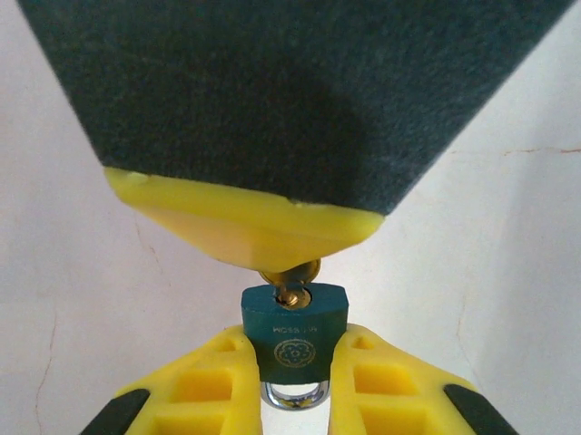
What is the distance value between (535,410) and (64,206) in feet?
1.154

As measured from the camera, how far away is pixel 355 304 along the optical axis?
19.6 cm

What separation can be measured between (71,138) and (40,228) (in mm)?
85

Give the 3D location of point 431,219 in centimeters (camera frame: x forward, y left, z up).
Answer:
(18.9, -7.5, -0.2)

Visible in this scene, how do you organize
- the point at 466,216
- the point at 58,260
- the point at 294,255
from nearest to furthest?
the point at 294,255 → the point at 466,216 → the point at 58,260

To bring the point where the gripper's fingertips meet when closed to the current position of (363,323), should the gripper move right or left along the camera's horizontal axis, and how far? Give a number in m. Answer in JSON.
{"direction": "right", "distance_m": 0.038}

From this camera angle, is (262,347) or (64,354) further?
(64,354)

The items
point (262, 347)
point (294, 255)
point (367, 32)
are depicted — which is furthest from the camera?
point (262, 347)

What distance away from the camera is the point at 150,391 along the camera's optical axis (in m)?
0.064

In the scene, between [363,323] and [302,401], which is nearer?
[302,401]

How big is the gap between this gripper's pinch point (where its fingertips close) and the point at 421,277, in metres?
0.114

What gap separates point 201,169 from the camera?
42mm

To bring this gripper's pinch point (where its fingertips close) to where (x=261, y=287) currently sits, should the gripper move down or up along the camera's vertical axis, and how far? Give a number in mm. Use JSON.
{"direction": "up", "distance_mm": 18}

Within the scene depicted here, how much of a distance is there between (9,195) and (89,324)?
17.1 cm

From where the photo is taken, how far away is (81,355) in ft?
0.876

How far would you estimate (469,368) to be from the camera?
170 millimetres

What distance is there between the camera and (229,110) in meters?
0.038

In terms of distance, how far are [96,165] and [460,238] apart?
0.923ft

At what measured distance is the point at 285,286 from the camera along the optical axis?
0.083 meters

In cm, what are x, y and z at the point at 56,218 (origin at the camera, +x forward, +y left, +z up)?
(30.6, 20.3, -0.2)

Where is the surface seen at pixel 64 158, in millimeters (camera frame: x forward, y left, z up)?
(316, 202, 53)

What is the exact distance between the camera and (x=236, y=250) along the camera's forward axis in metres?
0.059

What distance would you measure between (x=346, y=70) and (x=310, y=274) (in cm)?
5.6

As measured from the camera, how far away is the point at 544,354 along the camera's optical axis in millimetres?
160

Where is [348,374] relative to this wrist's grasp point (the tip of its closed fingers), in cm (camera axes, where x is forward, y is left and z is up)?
(-2.5, -0.9, 0.4)

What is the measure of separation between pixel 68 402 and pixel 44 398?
0.026 meters

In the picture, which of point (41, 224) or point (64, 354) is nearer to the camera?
point (64, 354)
